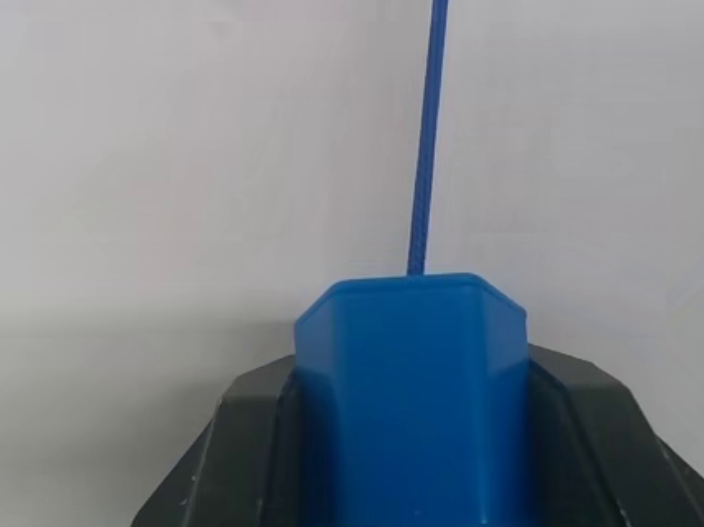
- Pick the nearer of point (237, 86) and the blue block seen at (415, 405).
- The blue block seen at (415, 405)
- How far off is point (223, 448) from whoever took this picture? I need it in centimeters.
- 6.7 centimeters
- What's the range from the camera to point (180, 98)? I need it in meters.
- 0.120 meters
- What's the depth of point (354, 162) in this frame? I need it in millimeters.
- 114 millimeters
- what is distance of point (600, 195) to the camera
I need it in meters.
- 0.110 meters
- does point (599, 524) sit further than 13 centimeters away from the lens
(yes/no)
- No
